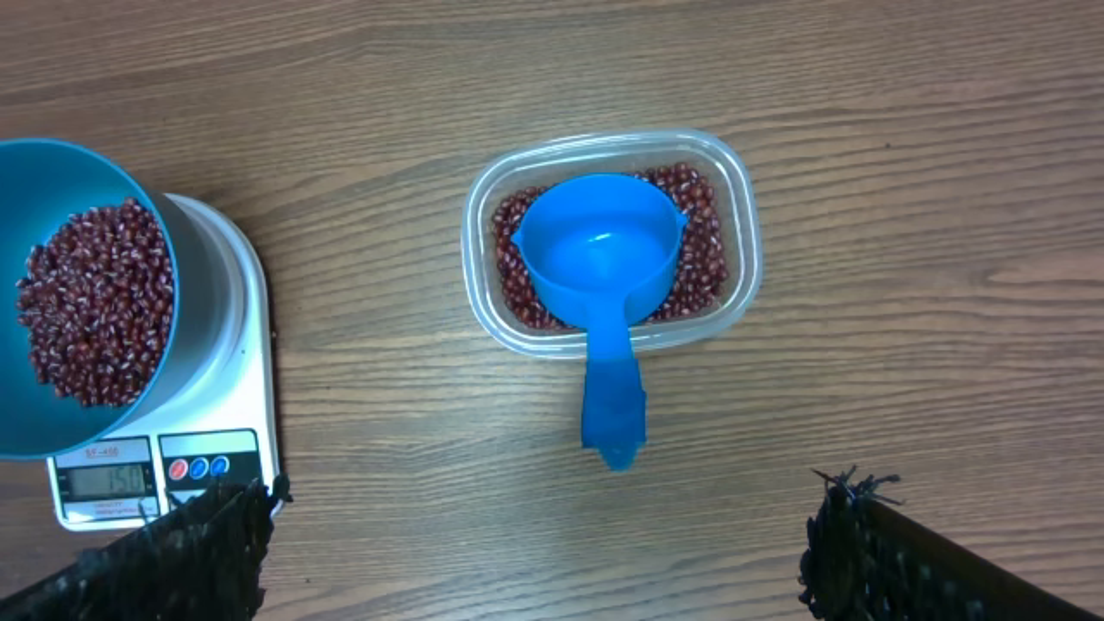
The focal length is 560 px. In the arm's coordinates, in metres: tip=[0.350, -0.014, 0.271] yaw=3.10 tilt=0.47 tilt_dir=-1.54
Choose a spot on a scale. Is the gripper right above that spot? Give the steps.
Scale: pixel (200, 440)
Where the gripper would land: (563, 375)
Gap right in the picture: about -0.238 m
Gap up in the picture: about -0.045 m
Picture right, in the arm's axes = (cos(yaw), sin(yaw)) = (cos(3.10), sin(3.10)) = (-0.999, 0.042)
Picture up, in the arm's axes = (-sin(yaw), cos(yaw)) = (-0.042, -0.999)
Move = gap right * picture right + gap up * picture up = -0.238 * (-0.999, 0.042) + (-0.045) * (-0.042, -0.999) = (0.240, 0.035) m
New position = tip + move = (0.350, -0.014) + (0.240, 0.035) = (0.590, 0.021) m
Distance to move = sqrt(0.240^2 + 0.035^2) = 0.243 m
Lined up (within 0.02 m)? 0.243 >= 0.02, so no
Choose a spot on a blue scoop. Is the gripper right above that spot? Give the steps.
Blue scoop: pixel (599, 232)
Where the gripper would land: (563, 375)
Gap right in the picture: about 0.021 m
Gap up in the picture: about 0.089 m
Picture right, in the arm's axes = (cos(yaw), sin(yaw)) = (cos(3.10), sin(3.10)) = (-0.999, 0.042)
Picture up, in the arm's axes = (-sin(yaw), cos(yaw)) = (-0.042, -0.999)
Move = gap right * picture right + gap up * picture up = 0.021 * (-0.999, 0.042) + 0.089 * (-0.042, -0.999) = (-0.025, -0.088) m
New position = tip + move = (0.350, -0.014) + (-0.025, -0.088) = (0.325, -0.102) m
Distance to move = sqrt((-0.025)^2 + (-0.088)^2) = 0.091 m
Lined up (within 0.02 m)? 0.091 >= 0.02, so no
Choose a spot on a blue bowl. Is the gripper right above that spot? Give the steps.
Blue bowl: pixel (59, 180)
Where the gripper would land: (563, 375)
Gap right in the picture: about -0.298 m
Gap up in the picture: about 0.116 m
Picture right, in the arm's axes = (cos(yaw), sin(yaw)) = (cos(3.10), sin(3.10)) = (-0.999, 0.042)
Picture up, in the arm's axes = (-sin(yaw), cos(yaw)) = (-0.042, -0.999)
Move = gap right * picture right + gap up * picture up = -0.298 * (-0.999, 0.042) + 0.116 * (-0.042, -0.999) = (0.293, -0.128) m
New position = tip + move = (0.350, -0.014) + (0.293, -0.128) = (0.643, -0.142) m
Distance to move = sqrt(0.293^2 + (-0.128)^2) = 0.320 m
Lined up (within 0.02 m)? 0.320 >= 0.02, so no
